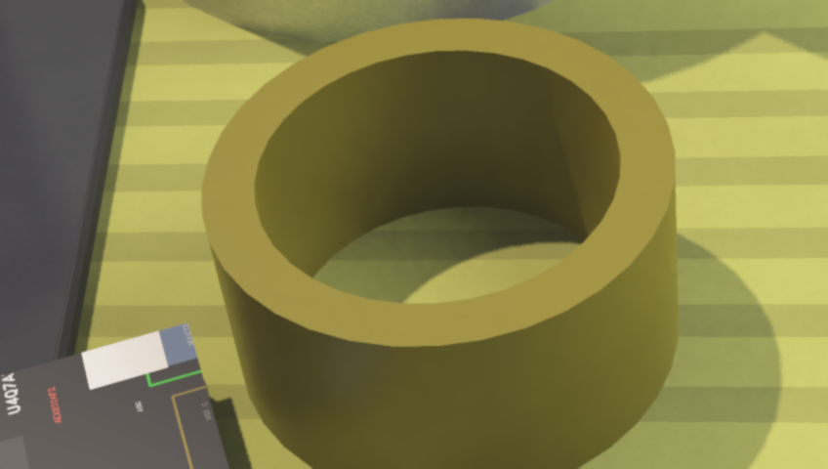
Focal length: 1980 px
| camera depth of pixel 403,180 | 461 mm |
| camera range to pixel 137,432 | 406 mm |
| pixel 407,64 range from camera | 438 mm |
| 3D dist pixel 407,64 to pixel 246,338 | 74 mm |
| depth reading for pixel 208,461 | 399 mm |
